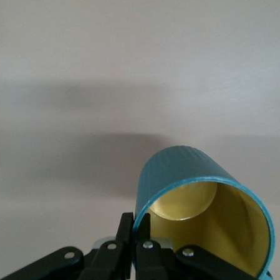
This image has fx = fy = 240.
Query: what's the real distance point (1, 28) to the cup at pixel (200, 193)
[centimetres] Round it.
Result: 30 centimetres
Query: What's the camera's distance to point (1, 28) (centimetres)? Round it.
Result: 29 centimetres
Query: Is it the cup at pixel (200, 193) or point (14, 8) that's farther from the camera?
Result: Point (14, 8)
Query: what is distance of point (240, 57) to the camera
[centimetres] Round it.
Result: 28 centimetres
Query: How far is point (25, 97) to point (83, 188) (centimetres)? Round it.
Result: 14 centimetres
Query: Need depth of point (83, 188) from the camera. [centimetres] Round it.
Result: 33 centimetres
